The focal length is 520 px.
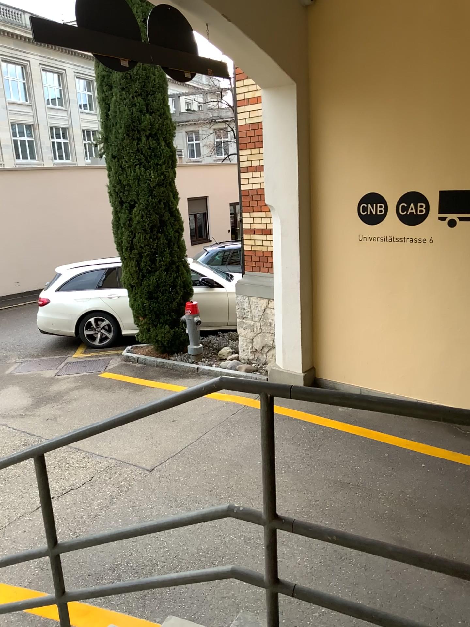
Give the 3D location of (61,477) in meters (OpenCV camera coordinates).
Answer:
(-1.52, 1.51, 4.58)

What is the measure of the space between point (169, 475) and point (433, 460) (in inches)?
89.4

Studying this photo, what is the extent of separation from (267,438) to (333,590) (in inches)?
79.6

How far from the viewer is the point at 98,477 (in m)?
4.53

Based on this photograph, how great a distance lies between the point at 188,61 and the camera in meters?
4.28

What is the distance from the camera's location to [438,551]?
354 centimetres

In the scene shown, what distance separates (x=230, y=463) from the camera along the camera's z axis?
4543 mm

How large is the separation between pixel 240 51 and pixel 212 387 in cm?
393

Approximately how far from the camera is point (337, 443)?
486cm

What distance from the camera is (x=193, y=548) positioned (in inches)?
137

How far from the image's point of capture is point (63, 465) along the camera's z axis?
4.82m

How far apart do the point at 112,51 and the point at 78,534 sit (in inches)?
138

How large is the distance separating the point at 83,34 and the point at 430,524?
13.6 feet

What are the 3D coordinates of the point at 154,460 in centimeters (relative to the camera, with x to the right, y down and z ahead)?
(-73, 140, 474)

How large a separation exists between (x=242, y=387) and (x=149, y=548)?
2503 millimetres

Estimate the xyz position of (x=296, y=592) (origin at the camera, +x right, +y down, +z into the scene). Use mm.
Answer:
(195, 896, 1627)

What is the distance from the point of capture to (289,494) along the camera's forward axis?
13.4 ft

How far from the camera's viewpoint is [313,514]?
3.85 m
